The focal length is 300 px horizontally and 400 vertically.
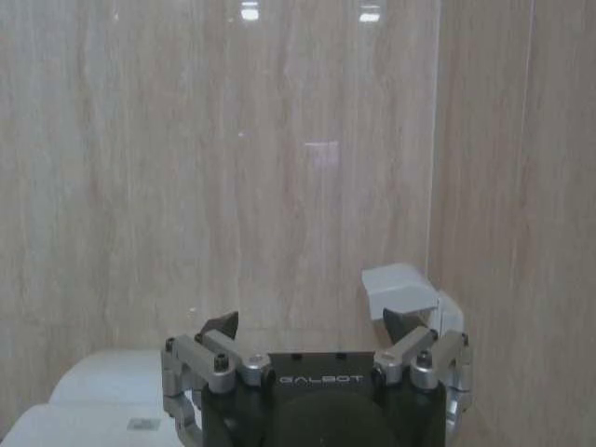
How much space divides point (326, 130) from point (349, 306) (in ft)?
0.926

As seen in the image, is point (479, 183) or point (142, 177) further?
point (142, 177)

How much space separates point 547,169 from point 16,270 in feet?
3.096

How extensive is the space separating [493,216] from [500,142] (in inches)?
2.97

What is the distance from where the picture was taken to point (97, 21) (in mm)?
591

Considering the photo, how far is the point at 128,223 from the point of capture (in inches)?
24.96

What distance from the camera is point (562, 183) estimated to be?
0.312m

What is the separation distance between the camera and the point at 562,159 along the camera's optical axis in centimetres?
31.1

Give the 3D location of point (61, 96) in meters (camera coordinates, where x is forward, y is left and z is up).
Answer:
(0.606, 0.488, 0.197)

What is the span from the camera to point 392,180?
62.5 centimetres

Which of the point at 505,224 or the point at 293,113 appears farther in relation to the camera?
the point at 293,113

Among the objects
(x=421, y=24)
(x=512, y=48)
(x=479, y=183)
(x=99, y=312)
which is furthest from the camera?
(x=99, y=312)

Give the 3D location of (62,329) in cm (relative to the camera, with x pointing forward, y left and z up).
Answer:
(65.6, 52.8, -16.8)

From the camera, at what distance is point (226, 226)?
2.086ft

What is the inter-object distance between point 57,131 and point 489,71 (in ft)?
2.597

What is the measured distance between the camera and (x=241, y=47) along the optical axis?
597 mm

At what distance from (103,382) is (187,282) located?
19.8 cm

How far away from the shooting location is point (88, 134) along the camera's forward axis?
0.614m

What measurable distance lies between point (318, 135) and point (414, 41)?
0.761 feet

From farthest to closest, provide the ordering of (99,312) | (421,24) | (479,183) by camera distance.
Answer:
(99,312) → (421,24) → (479,183)

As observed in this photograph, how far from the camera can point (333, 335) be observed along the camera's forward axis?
659mm

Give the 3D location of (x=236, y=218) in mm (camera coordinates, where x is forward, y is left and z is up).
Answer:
(634, 141, 14)

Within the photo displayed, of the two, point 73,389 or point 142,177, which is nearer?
point 73,389
